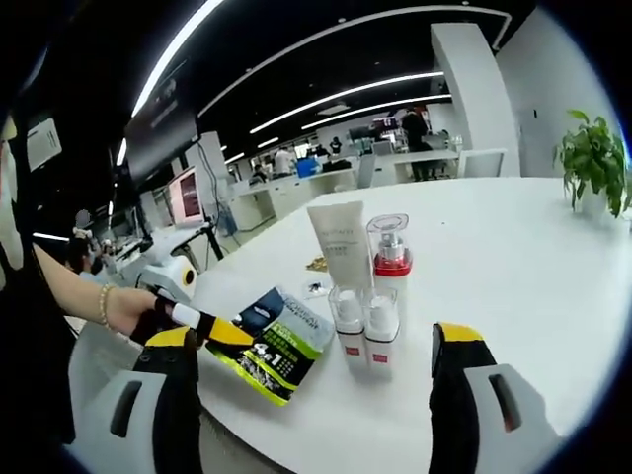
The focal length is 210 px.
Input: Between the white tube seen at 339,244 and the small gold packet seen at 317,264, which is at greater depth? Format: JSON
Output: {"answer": "small gold packet"}
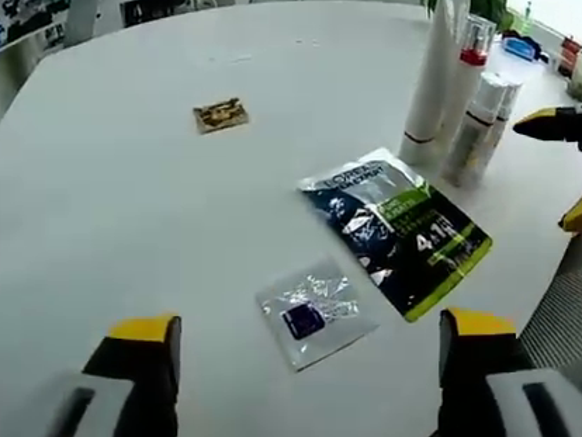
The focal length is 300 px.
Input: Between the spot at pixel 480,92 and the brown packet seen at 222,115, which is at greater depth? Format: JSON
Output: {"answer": "brown packet seen at 222,115"}
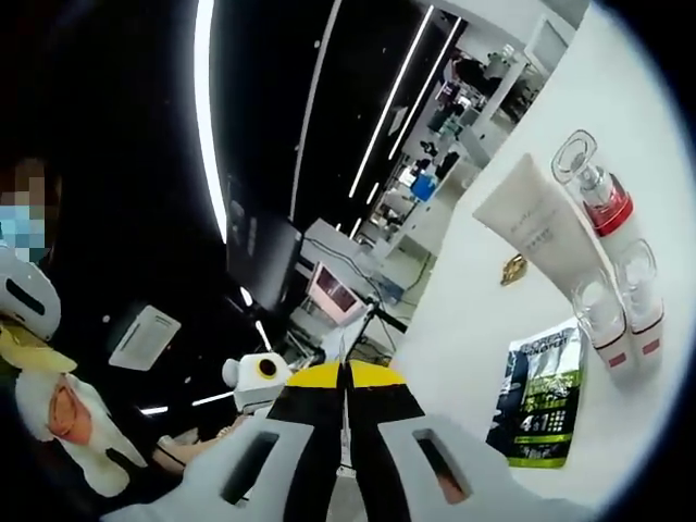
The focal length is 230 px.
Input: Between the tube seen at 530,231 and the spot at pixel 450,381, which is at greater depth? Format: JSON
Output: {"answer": "spot at pixel 450,381"}
